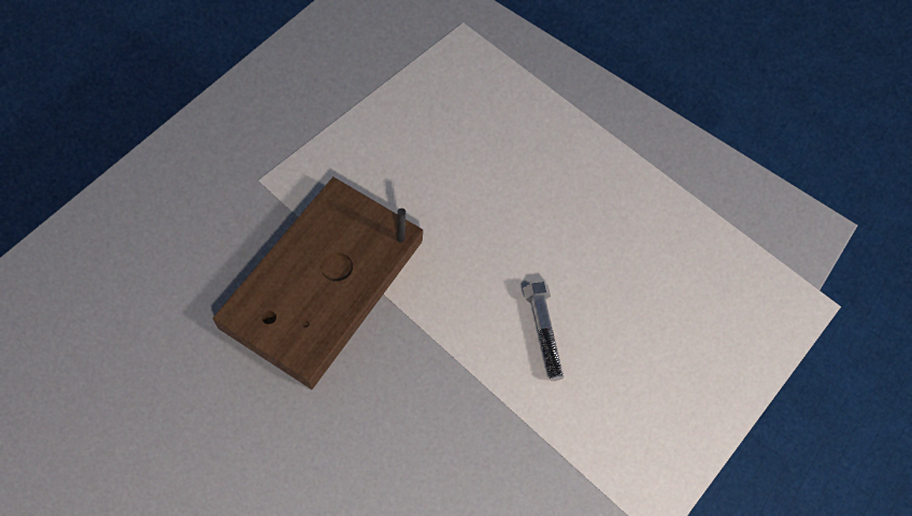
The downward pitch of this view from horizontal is 63°.
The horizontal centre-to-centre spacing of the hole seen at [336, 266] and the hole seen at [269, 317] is 6.6 cm.
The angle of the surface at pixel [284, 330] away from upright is 90°.
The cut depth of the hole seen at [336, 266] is 0.6 cm.
